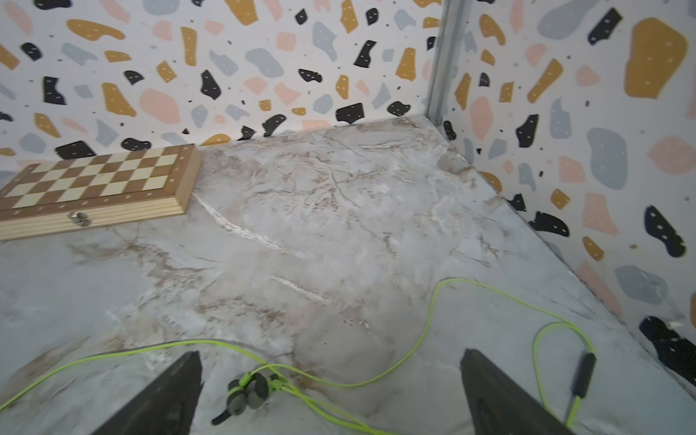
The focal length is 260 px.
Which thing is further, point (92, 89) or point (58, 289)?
point (92, 89)

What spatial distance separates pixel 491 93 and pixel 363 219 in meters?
0.28

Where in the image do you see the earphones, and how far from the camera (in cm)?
(248, 393), 19.5 cm

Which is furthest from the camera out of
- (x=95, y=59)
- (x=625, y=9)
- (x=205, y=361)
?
(x=95, y=59)

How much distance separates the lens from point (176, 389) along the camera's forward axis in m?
0.08

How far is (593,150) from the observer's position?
0.29 meters

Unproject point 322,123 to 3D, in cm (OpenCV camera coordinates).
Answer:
(-5.1, -17.2, 51.6)

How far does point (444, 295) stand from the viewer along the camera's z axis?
0.26 meters

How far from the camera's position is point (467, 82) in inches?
18.07

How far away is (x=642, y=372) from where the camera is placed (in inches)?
8.54

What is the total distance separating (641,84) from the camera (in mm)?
252

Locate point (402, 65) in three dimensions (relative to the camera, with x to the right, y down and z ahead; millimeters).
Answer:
(97, -258, 484)

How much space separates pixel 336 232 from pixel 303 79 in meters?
0.29

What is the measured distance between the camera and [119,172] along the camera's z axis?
347mm

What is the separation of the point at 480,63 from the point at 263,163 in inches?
14.65

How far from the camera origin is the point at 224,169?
40.0cm

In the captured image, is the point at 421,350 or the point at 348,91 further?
the point at 348,91

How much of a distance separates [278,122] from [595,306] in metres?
0.49
